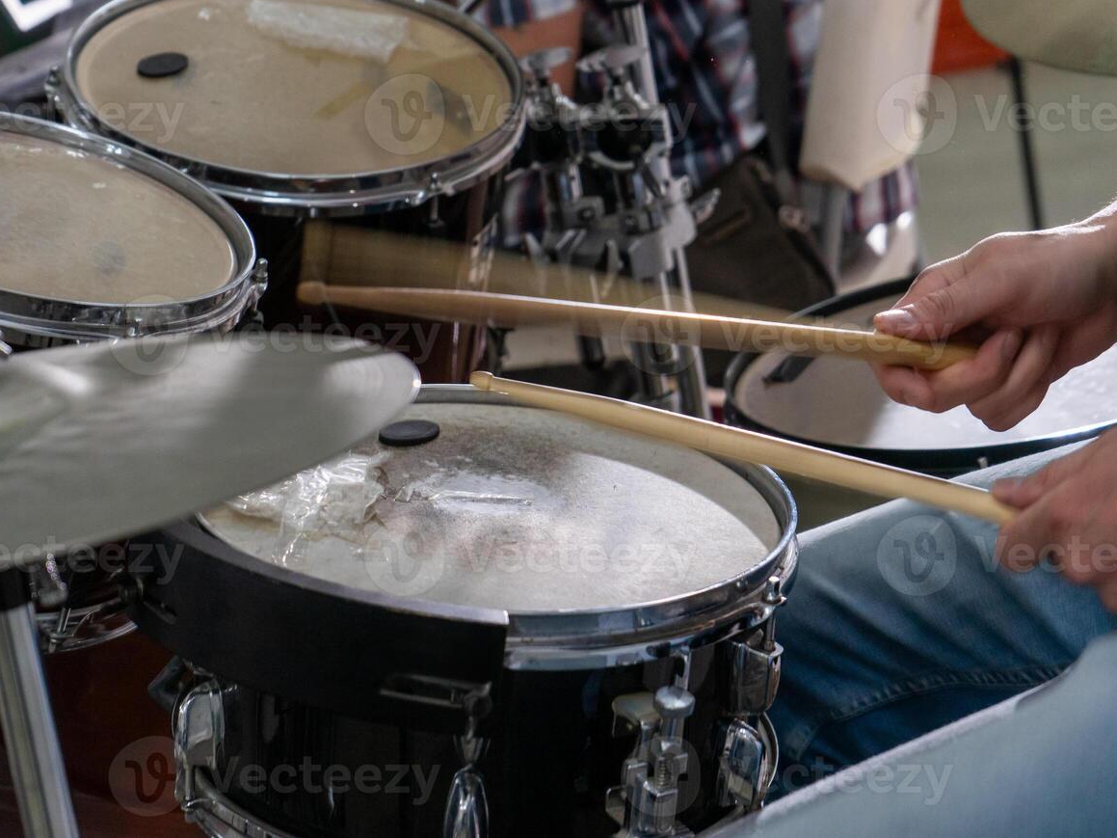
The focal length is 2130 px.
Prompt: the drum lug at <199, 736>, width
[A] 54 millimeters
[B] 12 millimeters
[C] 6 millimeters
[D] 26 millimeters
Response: D

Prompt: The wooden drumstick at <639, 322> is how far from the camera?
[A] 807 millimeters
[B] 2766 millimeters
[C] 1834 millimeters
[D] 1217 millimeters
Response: D

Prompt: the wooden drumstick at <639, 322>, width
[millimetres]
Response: 17 millimeters

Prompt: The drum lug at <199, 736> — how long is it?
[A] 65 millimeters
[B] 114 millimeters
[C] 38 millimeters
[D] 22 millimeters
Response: A

